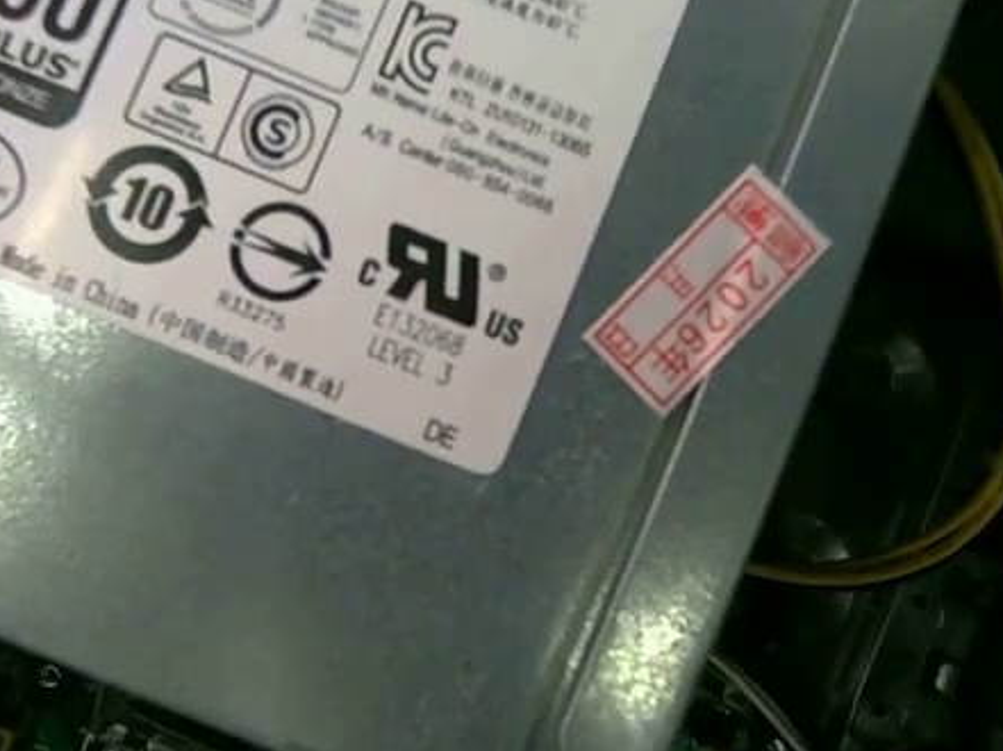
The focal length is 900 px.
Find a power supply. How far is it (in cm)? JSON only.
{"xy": [144, 538], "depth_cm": 5.2}
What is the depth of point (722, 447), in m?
0.054
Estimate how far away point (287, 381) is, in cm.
5.3
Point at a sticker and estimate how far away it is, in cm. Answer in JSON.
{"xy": [703, 292], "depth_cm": 5.4}
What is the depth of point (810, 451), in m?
0.212
